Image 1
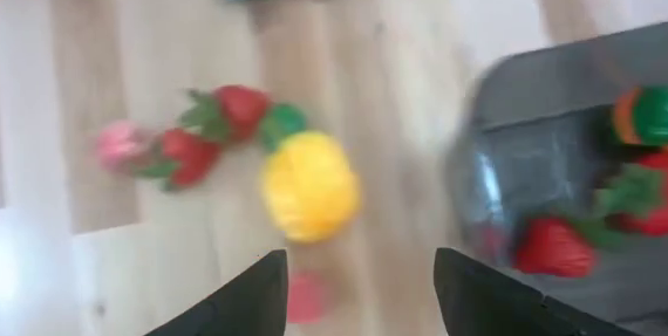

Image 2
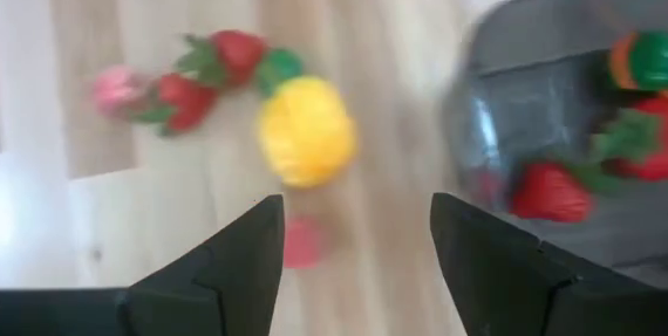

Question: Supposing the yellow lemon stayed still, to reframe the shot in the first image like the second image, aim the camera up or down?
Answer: down

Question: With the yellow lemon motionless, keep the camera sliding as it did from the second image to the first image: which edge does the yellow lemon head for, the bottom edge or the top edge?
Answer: the bottom edge

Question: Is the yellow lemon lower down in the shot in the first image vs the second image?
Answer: yes

